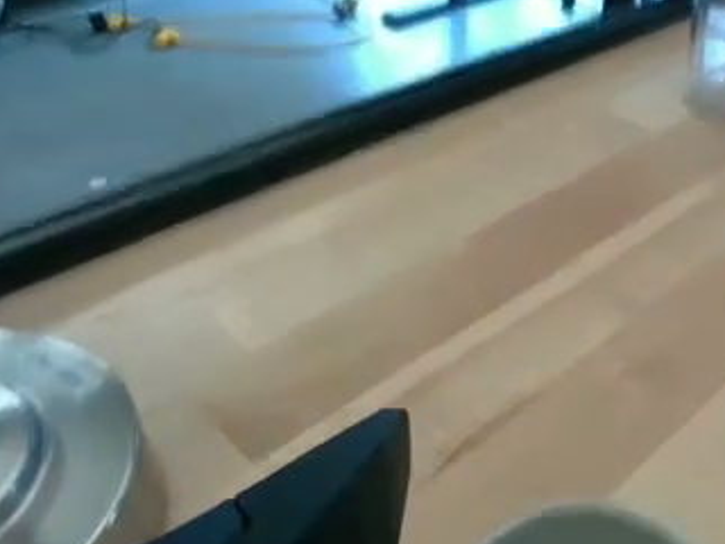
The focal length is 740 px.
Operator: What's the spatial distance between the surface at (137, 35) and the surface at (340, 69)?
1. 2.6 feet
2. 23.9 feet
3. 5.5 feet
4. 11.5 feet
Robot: 1
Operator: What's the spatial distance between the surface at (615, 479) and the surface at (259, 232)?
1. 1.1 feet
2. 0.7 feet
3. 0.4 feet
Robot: 2
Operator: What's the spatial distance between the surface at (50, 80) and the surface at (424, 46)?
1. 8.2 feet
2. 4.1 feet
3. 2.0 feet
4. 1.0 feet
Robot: 2
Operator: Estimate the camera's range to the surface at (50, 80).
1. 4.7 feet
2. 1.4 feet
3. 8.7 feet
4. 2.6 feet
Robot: 3
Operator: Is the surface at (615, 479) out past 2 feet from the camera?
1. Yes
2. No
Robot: 2
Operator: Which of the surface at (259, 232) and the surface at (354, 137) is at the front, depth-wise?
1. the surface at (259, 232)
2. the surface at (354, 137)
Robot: 1
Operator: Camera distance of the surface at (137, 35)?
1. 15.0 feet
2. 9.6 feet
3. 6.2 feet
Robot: 2
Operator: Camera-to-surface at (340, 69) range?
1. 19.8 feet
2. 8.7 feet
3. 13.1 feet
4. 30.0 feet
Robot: 2
